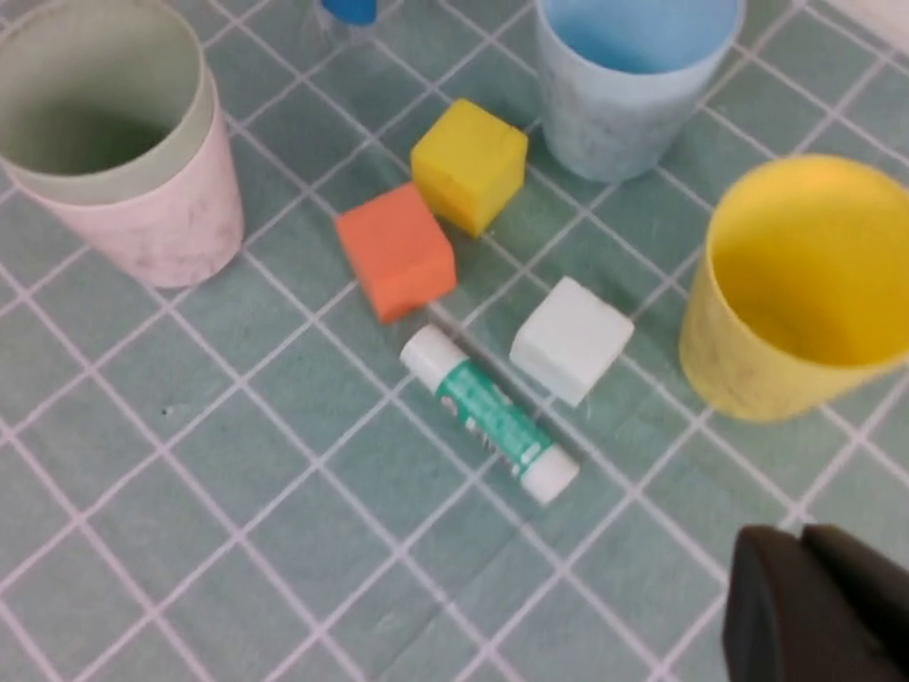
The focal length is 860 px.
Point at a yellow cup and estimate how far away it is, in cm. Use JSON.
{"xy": [797, 316], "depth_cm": 37.5}
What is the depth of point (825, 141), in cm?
41.5
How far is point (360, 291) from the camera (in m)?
0.382
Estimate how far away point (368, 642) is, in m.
0.325
